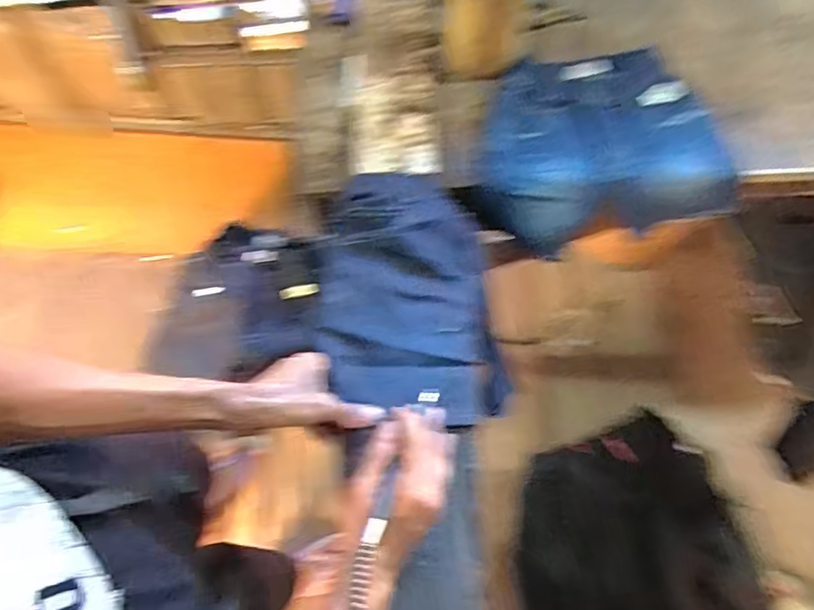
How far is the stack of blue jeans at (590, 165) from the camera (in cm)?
81.6
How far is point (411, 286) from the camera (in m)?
0.650
